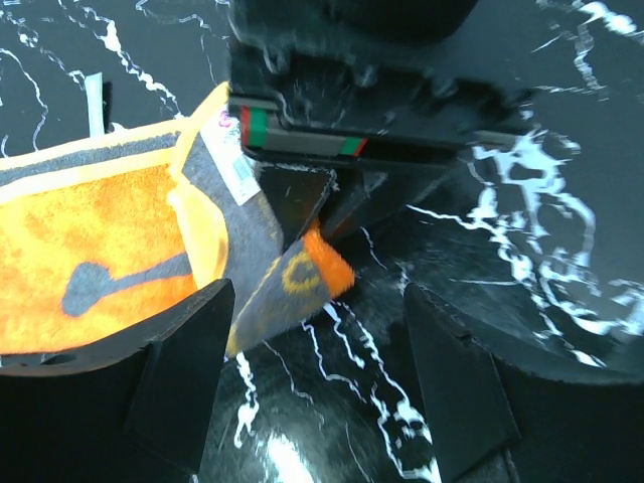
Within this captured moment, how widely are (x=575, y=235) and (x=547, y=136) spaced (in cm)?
5.5

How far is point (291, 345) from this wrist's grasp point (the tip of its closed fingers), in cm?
6.6

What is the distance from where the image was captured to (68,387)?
0.056 metres

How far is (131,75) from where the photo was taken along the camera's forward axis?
27.6 centimetres

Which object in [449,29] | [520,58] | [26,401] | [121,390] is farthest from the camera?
[520,58]

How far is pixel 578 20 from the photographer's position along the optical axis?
21.8cm

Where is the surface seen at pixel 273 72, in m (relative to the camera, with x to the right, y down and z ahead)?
(-0.011, -0.037, 0.084)

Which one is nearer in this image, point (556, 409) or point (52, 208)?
point (556, 409)

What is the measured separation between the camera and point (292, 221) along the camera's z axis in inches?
5.32

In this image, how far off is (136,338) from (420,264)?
0.478ft

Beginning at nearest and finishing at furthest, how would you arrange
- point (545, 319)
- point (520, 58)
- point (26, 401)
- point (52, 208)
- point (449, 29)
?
point (26, 401)
point (449, 29)
point (545, 319)
point (520, 58)
point (52, 208)

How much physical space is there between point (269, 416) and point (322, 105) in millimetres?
163

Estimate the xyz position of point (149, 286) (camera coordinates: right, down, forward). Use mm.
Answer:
(-99, 23, 223)

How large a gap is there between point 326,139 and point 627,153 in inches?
7.31

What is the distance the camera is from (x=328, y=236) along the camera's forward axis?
0.151 metres

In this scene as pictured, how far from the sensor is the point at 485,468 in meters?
0.081

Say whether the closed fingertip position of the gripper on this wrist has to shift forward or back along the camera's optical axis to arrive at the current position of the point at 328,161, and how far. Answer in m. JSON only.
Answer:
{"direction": "back", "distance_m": 0.052}

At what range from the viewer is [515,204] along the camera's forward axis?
19.9 centimetres

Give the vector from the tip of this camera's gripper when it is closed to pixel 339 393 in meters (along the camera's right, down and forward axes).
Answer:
(0.010, 0.054, 0.044)

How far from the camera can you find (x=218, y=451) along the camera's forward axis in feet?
0.648

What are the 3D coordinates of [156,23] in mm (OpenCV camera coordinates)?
(-123, -163, 285)

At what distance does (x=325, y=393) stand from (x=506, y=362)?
13.2 centimetres

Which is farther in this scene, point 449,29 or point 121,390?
point 449,29

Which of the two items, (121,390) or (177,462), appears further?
(177,462)

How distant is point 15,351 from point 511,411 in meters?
0.266

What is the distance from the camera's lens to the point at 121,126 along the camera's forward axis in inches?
10.46

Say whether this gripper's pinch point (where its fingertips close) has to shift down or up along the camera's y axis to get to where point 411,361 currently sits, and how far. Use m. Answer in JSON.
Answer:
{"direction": "down", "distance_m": 0.037}
